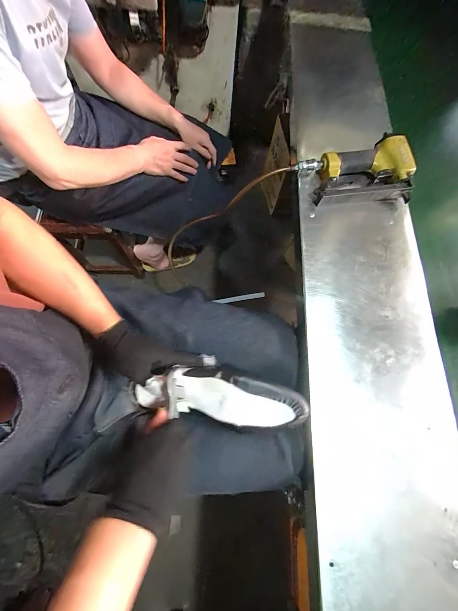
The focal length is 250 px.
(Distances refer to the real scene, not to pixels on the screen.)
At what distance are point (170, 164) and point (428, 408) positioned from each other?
2.579ft

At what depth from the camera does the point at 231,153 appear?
1.25 meters

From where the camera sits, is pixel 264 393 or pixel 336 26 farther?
pixel 336 26

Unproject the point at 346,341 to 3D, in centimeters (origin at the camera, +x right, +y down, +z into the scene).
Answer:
(19.2, 5.9, 40.7)

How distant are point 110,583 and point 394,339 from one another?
458 millimetres

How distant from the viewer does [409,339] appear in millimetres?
413

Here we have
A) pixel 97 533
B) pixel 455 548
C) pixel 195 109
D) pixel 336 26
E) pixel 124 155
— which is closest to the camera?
pixel 97 533

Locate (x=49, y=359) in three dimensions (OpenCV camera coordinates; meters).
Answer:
(-0.196, 0.059, 0.271)

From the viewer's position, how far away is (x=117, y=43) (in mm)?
918

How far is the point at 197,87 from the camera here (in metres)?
1.07

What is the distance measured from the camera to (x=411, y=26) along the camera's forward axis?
22.95 inches

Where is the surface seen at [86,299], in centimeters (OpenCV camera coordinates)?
(-20.6, -0.9, 36.1)

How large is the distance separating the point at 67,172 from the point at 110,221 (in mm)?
289

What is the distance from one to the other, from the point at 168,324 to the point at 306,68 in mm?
1093

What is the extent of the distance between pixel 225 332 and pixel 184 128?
0.66 m

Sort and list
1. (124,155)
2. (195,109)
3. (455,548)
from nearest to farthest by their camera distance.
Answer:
1. (455,548)
2. (124,155)
3. (195,109)

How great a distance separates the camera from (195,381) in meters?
0.37

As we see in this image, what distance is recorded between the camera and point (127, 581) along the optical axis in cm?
20.7

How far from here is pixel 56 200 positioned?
2.206 feet

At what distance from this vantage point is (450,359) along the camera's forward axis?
0.48m

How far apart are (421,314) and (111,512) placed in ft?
1.69

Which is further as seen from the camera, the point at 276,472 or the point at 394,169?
the point at 394,169
